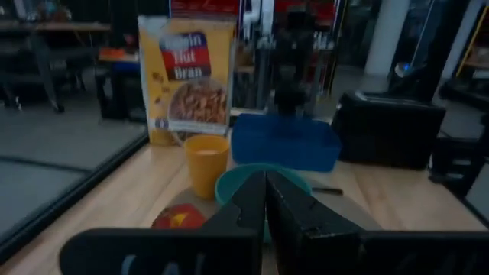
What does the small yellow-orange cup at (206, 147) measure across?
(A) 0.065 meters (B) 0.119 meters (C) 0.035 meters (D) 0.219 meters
A
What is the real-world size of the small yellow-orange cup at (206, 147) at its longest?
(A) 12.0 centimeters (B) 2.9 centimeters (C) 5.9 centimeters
A
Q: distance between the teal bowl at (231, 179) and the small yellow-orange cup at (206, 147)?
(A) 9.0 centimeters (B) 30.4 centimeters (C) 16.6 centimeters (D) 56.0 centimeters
A
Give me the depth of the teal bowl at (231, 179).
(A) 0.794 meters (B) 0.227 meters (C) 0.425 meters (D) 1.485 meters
C
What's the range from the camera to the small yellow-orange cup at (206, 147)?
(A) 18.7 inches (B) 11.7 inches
A
